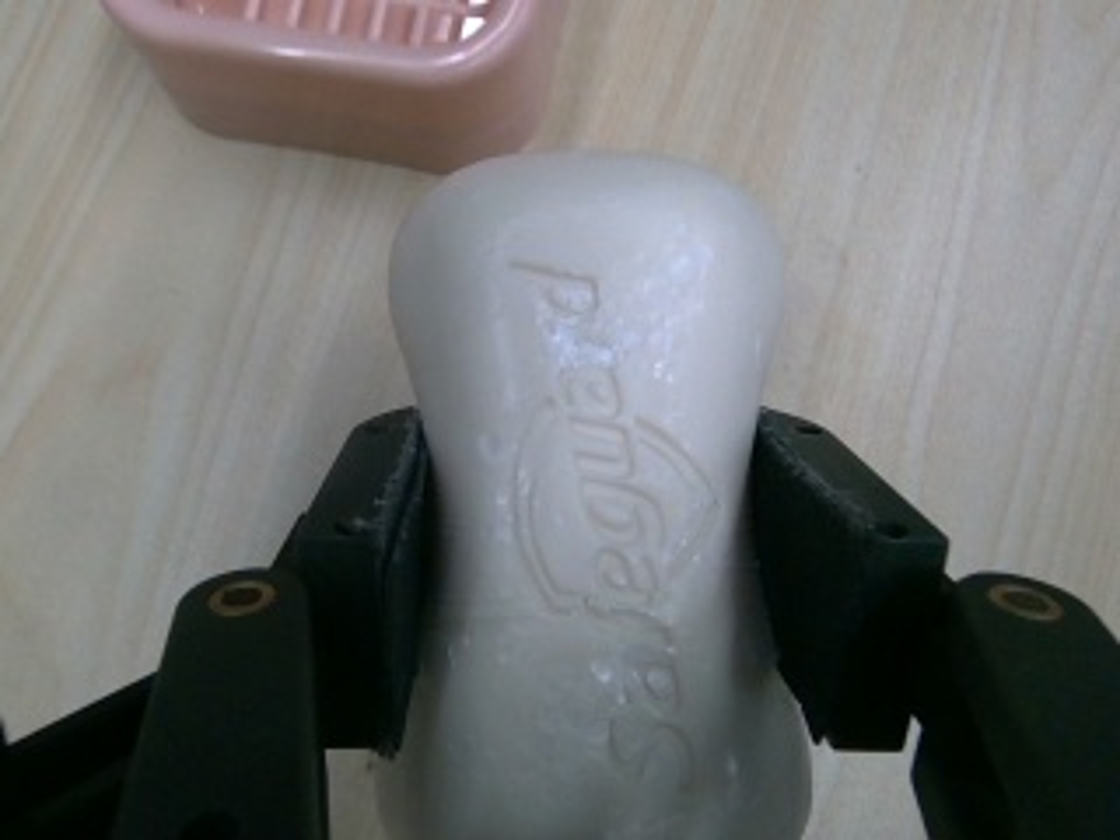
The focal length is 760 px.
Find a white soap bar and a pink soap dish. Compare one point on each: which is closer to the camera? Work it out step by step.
White soap bar: pixel (586, 267), depth ≈ 7.4 cm
Pink soap dish: pixel (400, 82), depth ≈ 13.6 cm
Compare the depths: 7.4 < 13.6
Closer: white soap bar
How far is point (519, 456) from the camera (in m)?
0.072
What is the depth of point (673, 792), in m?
0.067
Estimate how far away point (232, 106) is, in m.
0.154
